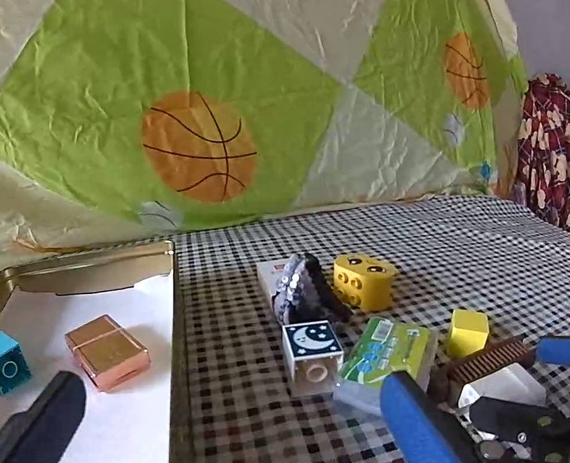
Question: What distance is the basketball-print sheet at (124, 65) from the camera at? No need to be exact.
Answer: 39 cm

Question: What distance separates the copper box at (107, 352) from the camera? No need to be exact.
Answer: 21 cm

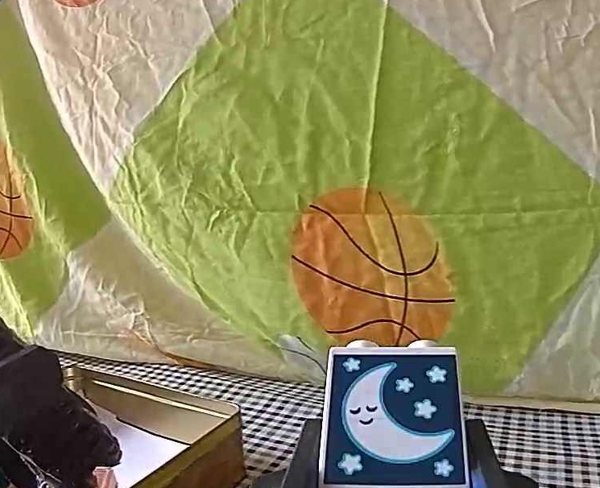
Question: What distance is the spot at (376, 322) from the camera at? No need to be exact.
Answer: 44 cm

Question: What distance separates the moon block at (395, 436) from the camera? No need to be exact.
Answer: 10 cm

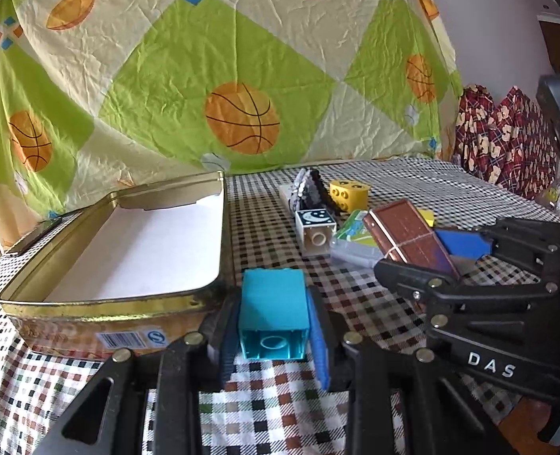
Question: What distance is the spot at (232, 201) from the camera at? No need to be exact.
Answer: 38 cm

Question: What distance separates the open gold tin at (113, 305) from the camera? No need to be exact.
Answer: 9 cm

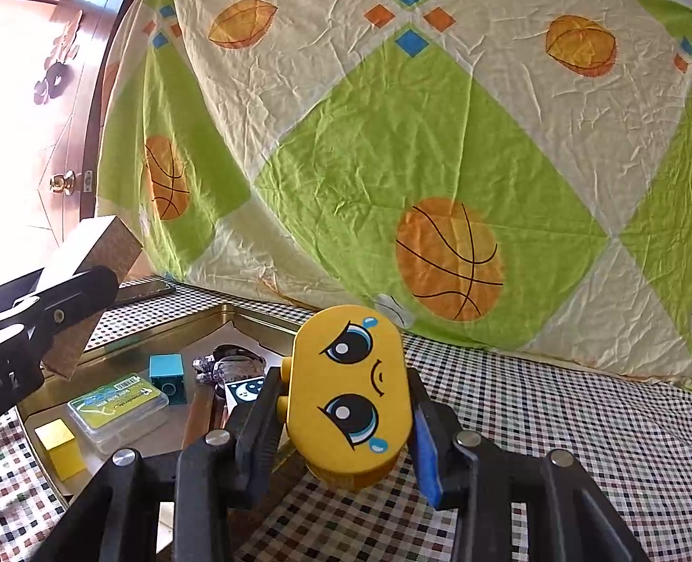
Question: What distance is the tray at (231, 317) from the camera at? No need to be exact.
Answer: 38 cm

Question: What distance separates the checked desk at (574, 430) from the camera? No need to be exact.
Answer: 26 cm

